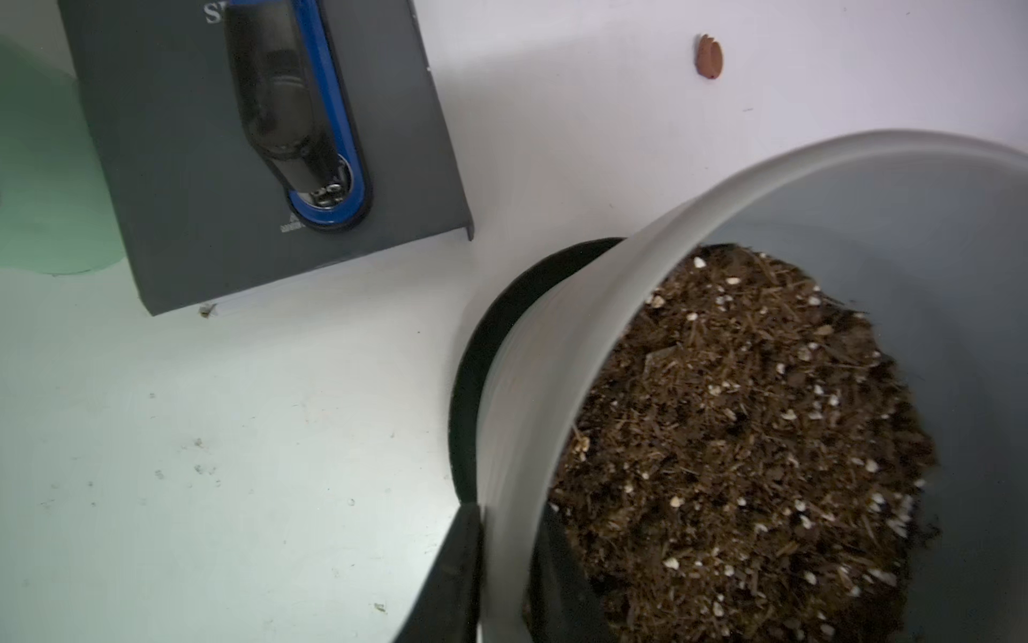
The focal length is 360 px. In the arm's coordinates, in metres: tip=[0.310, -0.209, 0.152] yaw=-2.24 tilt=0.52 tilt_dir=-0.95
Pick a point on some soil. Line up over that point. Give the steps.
Soil: pixel (747, 458)
Where the gripper would land: (507, 521)
Gap right in the picture: about 0.101 m
Gap up in the picture: about -0.002 m
Picture right, in the arm's axes = (cos(yaw), sin(yaw)) = (cos(-2.24), sin(-2.24)) = (-0.620, -0.784)
Picture up, in the arm's axes = (-sin(yaw), cos(yaw)) = (0.784, -0.620)
Move = gap right * picture right + gap up * picture up = 0.101 * (-0.620, -0.784) + (-0.002) * (0.784, -0.620) = (-0.064, -0.078) m
New position = tip + move = (0.310, -0.209) + (-0.064, -0.078) = (0.246, -0.287) m
Distance to move = sqrt((-0.064)^2 + (-0.078)^2) = 0.101 m
Lined up before the move (within 0.02 m)? 0.101 >= 0.02, so no
